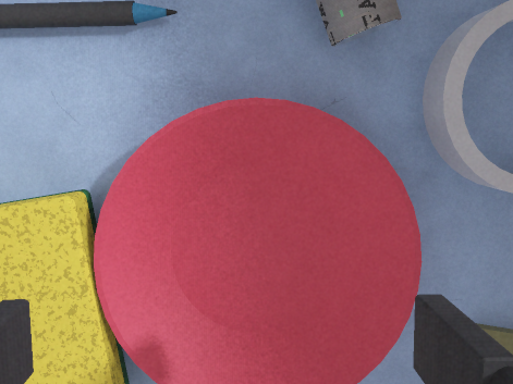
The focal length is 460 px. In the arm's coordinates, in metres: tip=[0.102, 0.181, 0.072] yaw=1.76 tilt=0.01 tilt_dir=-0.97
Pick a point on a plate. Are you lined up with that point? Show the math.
Plate: at (257, 257)
Going straight down, the gripper lands at: (231, 235)
Gap right in the image ≈ 0.013 m
Gap up in the image ≈ -0.012 m
Image right, in the arm's axes = (cos(yaw), sin(yaw)) = (cos(1.76), sin(1.76)) = (-0.188, 0.982)
Image up, in the arm's axes = (-sin(yaw), cos(yaw)) = (-0.982, -0.188)
Move = gap right × image right + gap up × image up = 0.013 × (-0.188, 0.982) + (-0.012) × (-0.982, -0.188) = (0.009, 0.015) m
New position = tip + move = (0.102, 0.181) + (0.009, 0.015) = (0.111, 0.196) m
Distance to move = √(0.009² + 0.015²) = 0.017 m
Lined up (within 0.02 m)? 0.017 < 0.02, so yes
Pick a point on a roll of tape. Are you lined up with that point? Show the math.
Roll of tape: at (449, 89)
Going straight down, the gripper lands at: (231, 235)
Gap right in the image ≈ 0.100 m
Gap up in the image ≈ 0.072 m
Image right, in the arm's axes = (cos(yaw), sin(yaw)) = (cos(1.76), sin(1.76)) = (-0.188, 0.982)
Image up, in the arm's axes = (-sin(yaw), cos(yaw)) = (-0.982, -0.188)
Move = gap right × image right + gap up × image up = 0.100 × (-0.188, 0.982) + 0.072 × (-0.982, -0.188) = (-0.090, 0.085) m
New position = tip + move = (0.102, 0.181) + (-0.090, 0.085) = (0.012, 0.266) m
Distance to move = √((-0.090)² + 0.085²) = 0.124 m
Lined up (within 0.02 m)? 0.124 ≥ 0.02, so no
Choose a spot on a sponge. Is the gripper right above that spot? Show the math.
Sponge: at (57, 290)
Going straight down, the gripper lands at: (231, 235)
Gap right in the image ≈ -0.082 m
Gap up in the image ≈ -0.020 m
Image right, in the arm's axes = (cos(yaw), sin(yaw)) = (cos(1.76), sin(1.76)) = (-0.188, 0.982)
Image up, in the arm's axes = (-sin(yaw), cos(yaw)) = (-0.982, -0.188)
Move = gap right × image right + gap up × image up = -0.082 × (-0.188, 0.982) + (-0.020) × (-0.982, -0.188) = (0.035, -0.077) m
New position = tip + move = (0.102, 0.181) + (0.035, -0.077) = (0.137, 0.104) m
Distance to move = √(0.035² + (-0.077)²) = 0.085 m
Lined up (within 0.02 m)? 0.085 ≥ 0.02, so no
